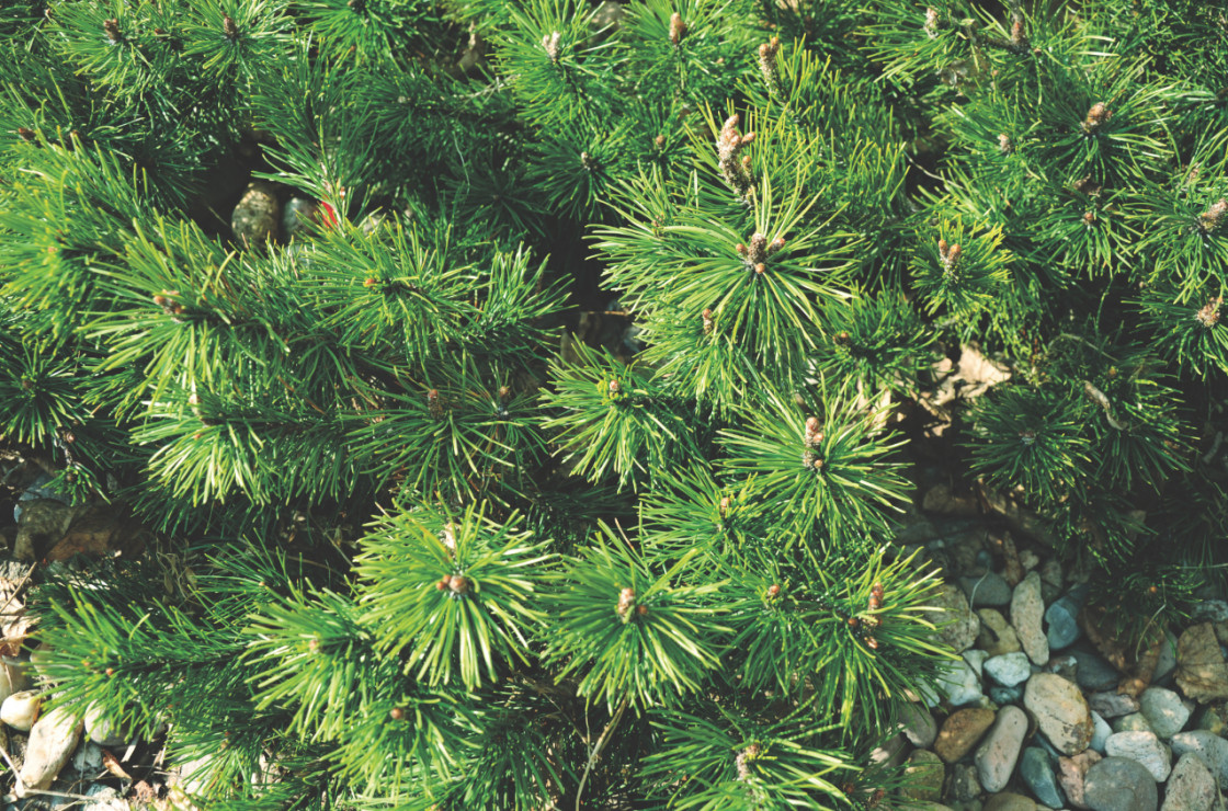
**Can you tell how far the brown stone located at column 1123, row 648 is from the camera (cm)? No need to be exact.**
56 centimeters.

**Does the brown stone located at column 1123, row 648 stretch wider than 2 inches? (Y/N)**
N.

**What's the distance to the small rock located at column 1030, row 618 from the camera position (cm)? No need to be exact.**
57 centimeters.

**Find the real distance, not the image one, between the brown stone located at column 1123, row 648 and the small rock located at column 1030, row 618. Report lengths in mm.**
46 millimeters.

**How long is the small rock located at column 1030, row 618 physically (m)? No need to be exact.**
0.05 meters.

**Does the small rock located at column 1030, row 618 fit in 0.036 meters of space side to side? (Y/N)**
Y.

